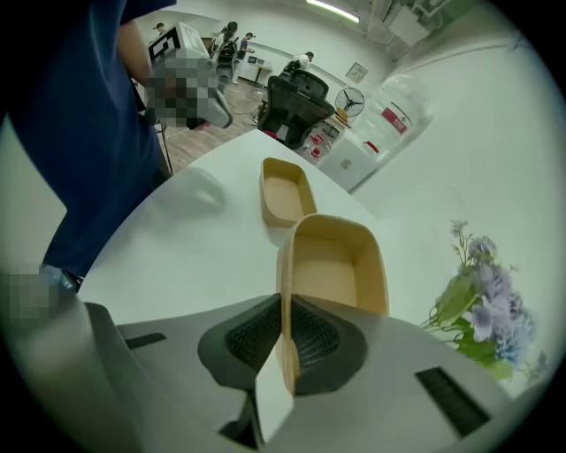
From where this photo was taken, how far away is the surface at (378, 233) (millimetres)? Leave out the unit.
462
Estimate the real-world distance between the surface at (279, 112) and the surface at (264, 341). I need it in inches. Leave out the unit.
54.1
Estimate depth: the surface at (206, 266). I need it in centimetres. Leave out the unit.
18.8
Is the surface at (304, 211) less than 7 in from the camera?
no
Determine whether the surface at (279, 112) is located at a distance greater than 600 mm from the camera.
yes
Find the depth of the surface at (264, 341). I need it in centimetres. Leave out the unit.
7.8
